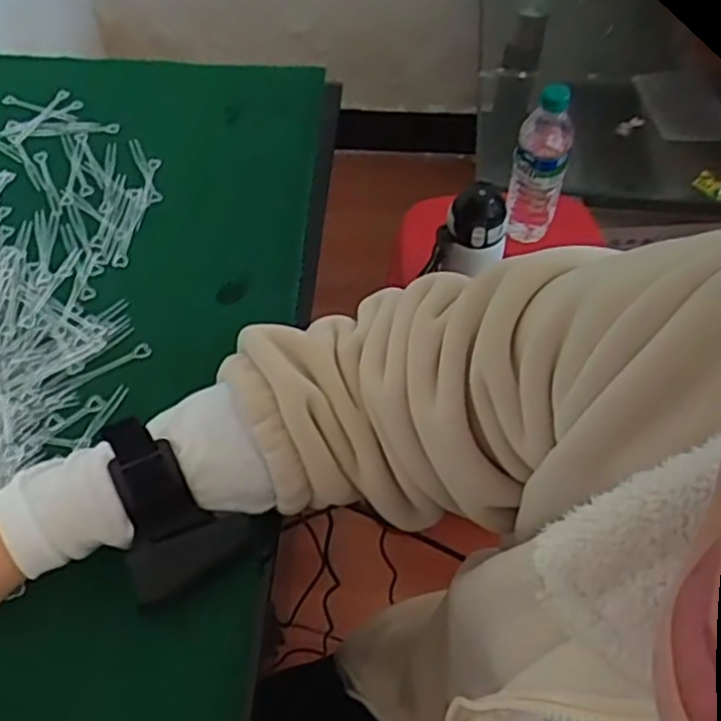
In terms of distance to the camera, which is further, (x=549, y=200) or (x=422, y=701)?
(x=549, y=200)

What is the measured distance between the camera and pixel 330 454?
415 mm

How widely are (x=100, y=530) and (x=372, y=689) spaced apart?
271mm

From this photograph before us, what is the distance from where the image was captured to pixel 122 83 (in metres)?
0.70

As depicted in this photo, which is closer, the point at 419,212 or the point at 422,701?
the point at 422,701

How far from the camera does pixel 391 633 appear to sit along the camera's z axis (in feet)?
1.95

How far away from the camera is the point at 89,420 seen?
486mm

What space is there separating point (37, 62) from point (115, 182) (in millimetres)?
187

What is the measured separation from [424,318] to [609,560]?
0.22 m

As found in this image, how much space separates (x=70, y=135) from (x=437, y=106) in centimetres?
114.1

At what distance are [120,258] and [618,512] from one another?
47.1cm

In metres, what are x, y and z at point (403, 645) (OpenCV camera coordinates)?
(0.034, 0.224, 0.570)

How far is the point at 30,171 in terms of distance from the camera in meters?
0.63

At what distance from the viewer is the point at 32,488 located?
0.39 m

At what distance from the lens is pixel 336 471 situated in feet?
1.38

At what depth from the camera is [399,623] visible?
0.60 meters

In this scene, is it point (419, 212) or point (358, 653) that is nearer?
point (358, 653)

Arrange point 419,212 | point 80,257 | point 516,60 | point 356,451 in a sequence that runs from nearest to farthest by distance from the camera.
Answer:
point 356,451, point 80,257, point 419,212, point 516,60

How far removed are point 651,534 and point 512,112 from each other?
1.27 metres

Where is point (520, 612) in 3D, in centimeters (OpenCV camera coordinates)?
(7.3, 11.6, 33.4)

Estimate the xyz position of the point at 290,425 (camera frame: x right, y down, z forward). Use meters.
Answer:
(-0.039, 0.036, 0.405)

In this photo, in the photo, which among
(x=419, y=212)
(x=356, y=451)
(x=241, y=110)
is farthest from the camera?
(x=419, y=212)

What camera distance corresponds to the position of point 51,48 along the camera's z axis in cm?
134.7
